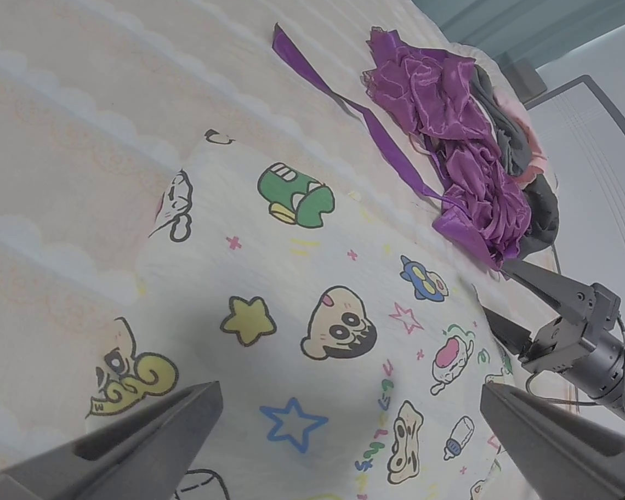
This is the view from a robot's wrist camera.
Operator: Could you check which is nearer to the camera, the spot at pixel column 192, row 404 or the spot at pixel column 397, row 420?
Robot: spot at pixel column 192, row 404
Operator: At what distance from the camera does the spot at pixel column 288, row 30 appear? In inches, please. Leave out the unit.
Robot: 10.1
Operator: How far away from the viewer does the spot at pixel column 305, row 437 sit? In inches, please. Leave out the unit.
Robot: 4.3
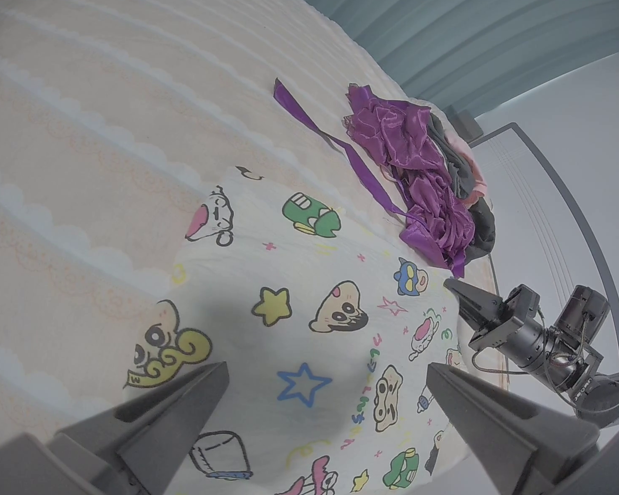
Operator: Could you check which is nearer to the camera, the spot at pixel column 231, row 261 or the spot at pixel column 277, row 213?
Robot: spot at pixel column 231, row 261
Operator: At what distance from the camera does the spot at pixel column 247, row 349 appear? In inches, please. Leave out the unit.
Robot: 3.8
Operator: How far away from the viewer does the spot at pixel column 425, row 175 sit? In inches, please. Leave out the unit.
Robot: 12.8
